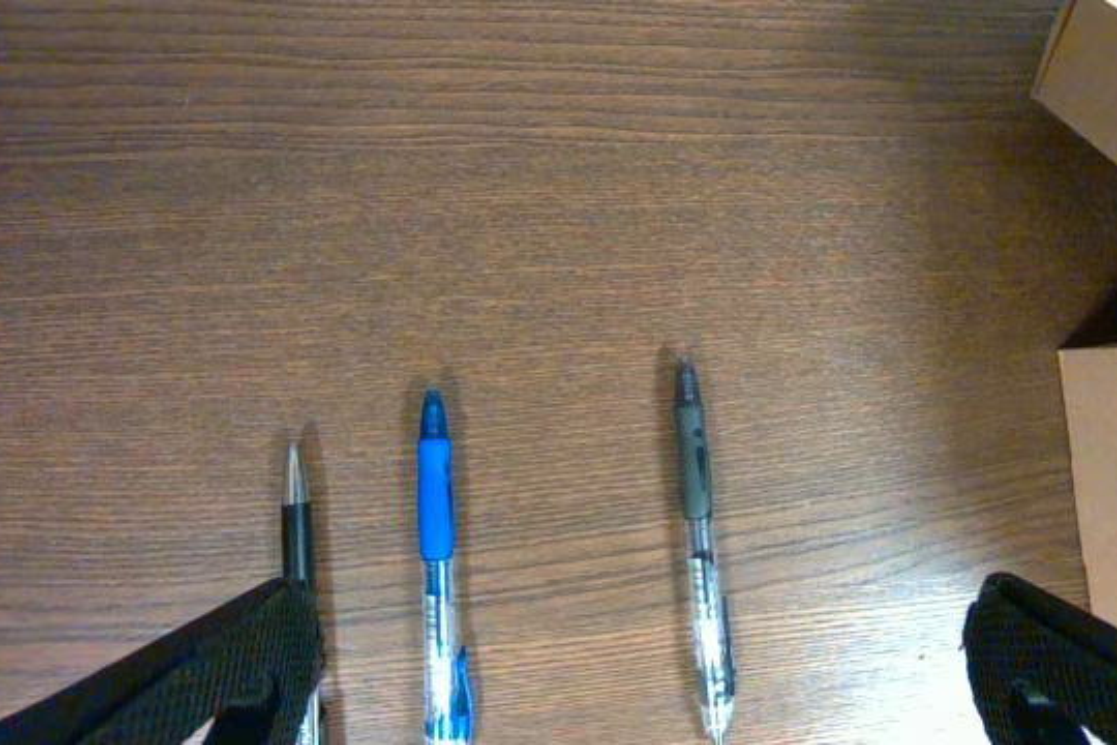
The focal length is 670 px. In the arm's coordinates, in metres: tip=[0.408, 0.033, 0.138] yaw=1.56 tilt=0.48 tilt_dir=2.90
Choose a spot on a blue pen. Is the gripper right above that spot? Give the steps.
Blue pen: pixel (447, 654)
Spot straight below the gripper: (603, 472)
Error right in the image ≈ -0.054 m
Error up in the image ≈ -0.063 m
Image right, in the arm's axes = (cos(yaw), sin(yaw)) = (cos(1.56), sin(1.56)) = (0.011, 1.000)
Image up, in the arm's axes = (-sin(yaw), cos(yaw)) = (-1.000, 0.011)
Move = error right × image right + error up × image up = -0.054 × (0.011, 1.000) + (-0.063) × (-1.000, 0.011) = (0.062, -0.055) m
Goal = tip + move = (0.408, 0.033) + (0.062, -0.055) = (0.470, -0.022) m
Length of the move = √(0.062² + (-0.055)²) = 0.083 m
Lined up (within 0.02 m)? 0.083 ≥ 0.02, so no
